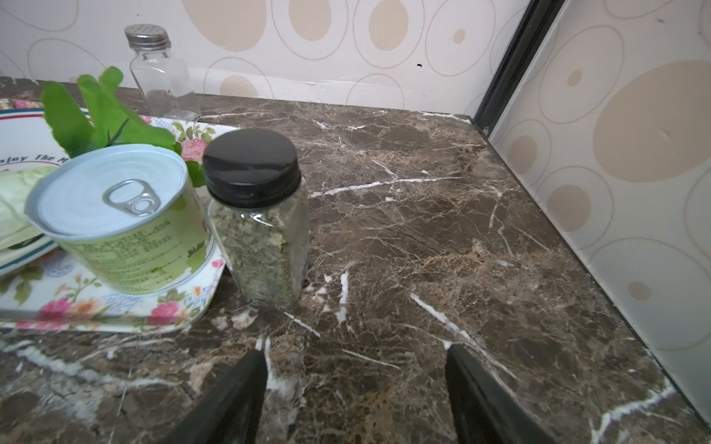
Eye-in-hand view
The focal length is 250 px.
wrist cam up-down from the gripper's centerline to the spice jar at (257,215) = 0.04 metres up
forward fingertip travel left to the tray at (115,307) = 0.06 metres
the spice jar at (257,215) camera distance = 0.11 metres
